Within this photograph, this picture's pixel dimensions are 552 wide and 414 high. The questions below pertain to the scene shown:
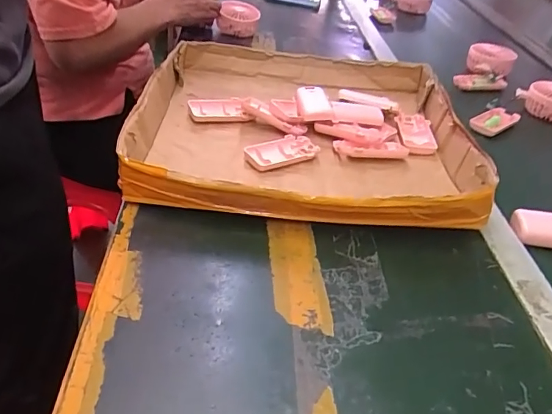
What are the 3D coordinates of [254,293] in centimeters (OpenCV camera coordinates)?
(-1.9, 7.8, 41.4)

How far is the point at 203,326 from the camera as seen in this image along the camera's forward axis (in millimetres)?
382

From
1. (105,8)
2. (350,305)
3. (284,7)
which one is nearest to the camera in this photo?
(350,305)

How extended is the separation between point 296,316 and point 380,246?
13.5cm

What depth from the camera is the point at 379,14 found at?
3.533 feet

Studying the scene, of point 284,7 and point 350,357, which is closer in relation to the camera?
point 350,357

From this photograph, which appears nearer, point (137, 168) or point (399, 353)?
point (399, 353)

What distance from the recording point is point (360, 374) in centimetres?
36.7

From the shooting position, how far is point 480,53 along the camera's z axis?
867 millimetres

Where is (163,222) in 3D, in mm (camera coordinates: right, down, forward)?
(-116, 16, 474)

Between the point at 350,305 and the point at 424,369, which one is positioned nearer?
the point at 424,369

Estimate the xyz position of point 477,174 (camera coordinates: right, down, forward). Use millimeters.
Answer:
(223, -36, 519)

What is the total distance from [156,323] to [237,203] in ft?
0.479

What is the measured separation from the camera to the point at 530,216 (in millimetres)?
522

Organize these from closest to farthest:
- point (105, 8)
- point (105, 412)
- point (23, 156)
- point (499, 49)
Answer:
point (105, 412), point (23, 156), point (105, 8), point (499, 49)

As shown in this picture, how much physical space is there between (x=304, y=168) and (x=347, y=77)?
0.230m

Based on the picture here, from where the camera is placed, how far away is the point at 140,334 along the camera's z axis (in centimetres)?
36.7

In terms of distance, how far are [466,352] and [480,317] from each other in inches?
1.82

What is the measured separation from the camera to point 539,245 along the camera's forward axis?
20.27 inches

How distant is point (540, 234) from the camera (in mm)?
511

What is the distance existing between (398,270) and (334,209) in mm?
89

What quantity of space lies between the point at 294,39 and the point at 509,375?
722 millimetres

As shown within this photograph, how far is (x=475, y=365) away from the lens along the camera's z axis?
0.385 metres
